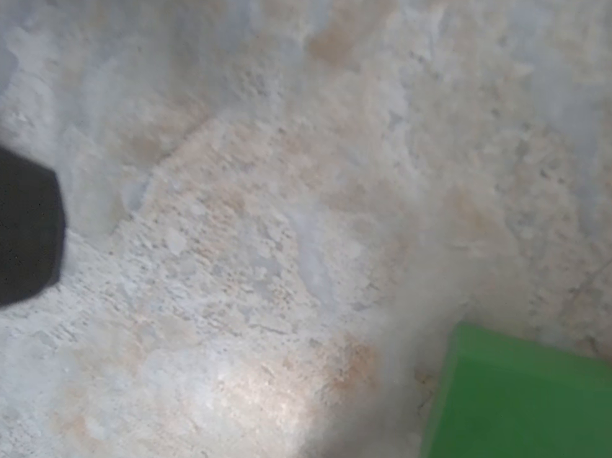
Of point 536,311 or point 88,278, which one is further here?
point 88,278

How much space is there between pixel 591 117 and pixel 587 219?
0.016 m

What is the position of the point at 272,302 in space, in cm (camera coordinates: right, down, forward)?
(-0.7, 1.6, 9.5)

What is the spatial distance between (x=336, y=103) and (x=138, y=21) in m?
0.044

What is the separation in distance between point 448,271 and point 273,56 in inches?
2.06

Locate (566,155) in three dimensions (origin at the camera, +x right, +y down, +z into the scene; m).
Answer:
(0.047, -0.012, 0.073)

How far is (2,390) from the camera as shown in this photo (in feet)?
0.414

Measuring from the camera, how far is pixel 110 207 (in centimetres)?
10.6

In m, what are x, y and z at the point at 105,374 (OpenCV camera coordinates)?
(-0.052, 0.037, 0.113)

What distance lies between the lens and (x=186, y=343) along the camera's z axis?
104 mm

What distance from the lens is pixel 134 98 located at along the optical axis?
100 millimetres

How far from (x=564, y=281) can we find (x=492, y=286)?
1.3 cm

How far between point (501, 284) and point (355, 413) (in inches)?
1.65

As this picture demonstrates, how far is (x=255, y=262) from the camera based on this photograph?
0.096 metres

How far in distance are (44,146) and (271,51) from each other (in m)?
0.059

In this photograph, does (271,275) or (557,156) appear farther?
(271,275)

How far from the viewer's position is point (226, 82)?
9.3 centimetres

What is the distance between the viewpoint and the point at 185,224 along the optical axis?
0.100m

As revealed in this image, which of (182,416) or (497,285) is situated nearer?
(497,285)

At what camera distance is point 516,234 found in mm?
77

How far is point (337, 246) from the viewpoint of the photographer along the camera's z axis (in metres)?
0.089
